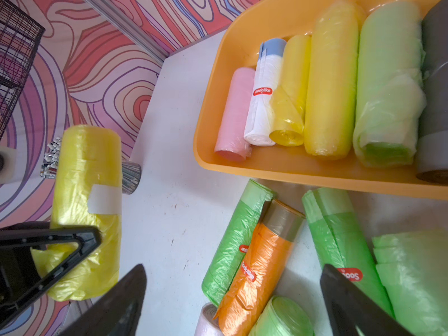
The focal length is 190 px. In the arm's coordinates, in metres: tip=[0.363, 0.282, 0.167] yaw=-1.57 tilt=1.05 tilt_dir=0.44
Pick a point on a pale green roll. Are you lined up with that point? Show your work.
Pale green roll: at (392, 102)
Where the gripper would land if lowered vertically: (316, 269)
Gap right in the image ≈ 0.099 m
Gap up in the image ≈ 0.120 m
Image right, in the arm's axes = (cos(yaw), sin(yaw)) = (cos(-1.57), sin(-1.57)) = (0.001, -1.000)
Image up, in the arm's axes = (-sin(yaw), cos(yaw)) = (1.000, 0.001)
Move = gap right * image right + gap up * image up = 0.099 * (0.001, -1.000) + 0.120 * (1.000, 0.001) = (0.120, -0.099) m
Target = tip + move = (0.363, 0.282) + (0.120, -0.099) = (0.483, 0.183) m
Length of the move = sqrt(0.120^2 + (-0.099)^2) = 0.156 m
Lined up (within 0.02 m)? 0.156 >= 0.02, so no
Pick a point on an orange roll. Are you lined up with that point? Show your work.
Orange roll: at (242, 305)
Where the gripper would land if lowered vertically: (316, 269)
Gap right in the image ≈ -0.074 m
Gap up in the image ≈ -0.033 m
Image right, in the arm's axes = (cos(yaw), sin(yaw)) = (cos(-1.57), sin(-1.57)) = (0.001, -1.000)
Image up, in the arm's axes = (-sin(yaw), cos(yaw)) = (1.000, 0.001)
Move = gap right * image right + gap up * image up = -0.074 * (0.001, -1.000) + (-0.033) * (1.000, 0.001) = (-0.033, 0.074) m
Target = tip + move = (0.363, 0.282) + (-0.033, 0.074) = (0.330, 0.356) m
Length of the move = sqrt((-0.033)^2 + 0.074^2) = 0.081 m
Lined up (within 0.02 m)? 0.081 >= 0.02, so no
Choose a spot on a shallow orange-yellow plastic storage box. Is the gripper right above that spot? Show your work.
Shallow orange-yellow plastic storage box: at (284, 19)
Where the gripper would land if lowered vertically: (316, 269)
Gap right in the image ≈ 0.024 m (as if seen from straight overhead; perspective puts the point's pixel left of the landing spot)
Gap up in the image ≈ 0.319 m
Image right, in the arm's axes = (cos(yaw), sin(yaw)) = (cos(-1.57), sin(-1.57)) = (0.001, -1.000)
Image up, in the arm's axes = (-sin(yaw), cos(yaw)) = (1.000, 0.001)
Move = gap right * image right + gap up * image up = 0.024 * (0.001, -1.000) + 0.319 * (1.000, 0.001) = (0.319, -0.024) m
Target = tip + move = (0.363, 0.282) + (0.319, -0.024) = (0.682, 0.258) m
Length of the move = sqrt(0.319^2 + (-0.024)^2) = 0.320 m
Lined up (within 0.02 m)? 0.320 >= 0.02, so no
